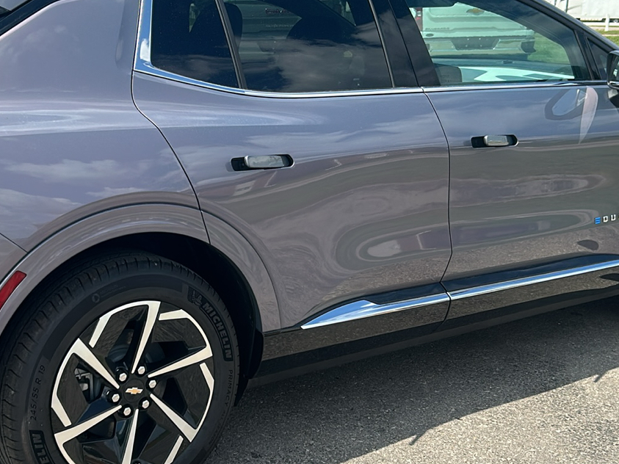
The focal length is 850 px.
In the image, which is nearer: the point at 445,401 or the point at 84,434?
the point at 84,434

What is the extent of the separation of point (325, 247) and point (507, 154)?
2.94 ft

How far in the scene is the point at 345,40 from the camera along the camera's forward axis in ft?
10.2

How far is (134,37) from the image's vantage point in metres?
2.61

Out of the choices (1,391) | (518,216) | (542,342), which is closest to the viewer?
(1,391)

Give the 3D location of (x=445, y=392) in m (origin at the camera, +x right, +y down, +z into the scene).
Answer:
(0.57, 0.68, 3.69)

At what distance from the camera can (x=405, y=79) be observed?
10.5 feet

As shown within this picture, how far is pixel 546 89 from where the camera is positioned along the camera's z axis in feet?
11.8

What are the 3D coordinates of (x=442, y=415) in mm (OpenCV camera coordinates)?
(524, 734, 3463)

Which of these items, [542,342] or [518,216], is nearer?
[518,216]

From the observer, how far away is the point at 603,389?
149 inches

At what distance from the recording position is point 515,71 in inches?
146

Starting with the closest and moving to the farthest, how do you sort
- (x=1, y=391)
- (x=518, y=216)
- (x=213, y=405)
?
(x=1, y=391)
(x=213, y=405)
(x=518, y=216)

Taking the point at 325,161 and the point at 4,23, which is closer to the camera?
the point at 4,23

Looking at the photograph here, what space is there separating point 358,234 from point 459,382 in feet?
3.76

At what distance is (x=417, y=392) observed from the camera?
3.67 m

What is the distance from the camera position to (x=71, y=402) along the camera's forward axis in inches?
96.3

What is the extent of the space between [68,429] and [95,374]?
0.59ft

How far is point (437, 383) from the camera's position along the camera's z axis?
12.4 ft

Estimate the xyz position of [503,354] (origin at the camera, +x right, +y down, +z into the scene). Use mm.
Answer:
(909, 578, 4139)

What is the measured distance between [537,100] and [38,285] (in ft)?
7.08

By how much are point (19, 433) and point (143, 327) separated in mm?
470

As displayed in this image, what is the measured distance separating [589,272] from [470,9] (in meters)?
1.25
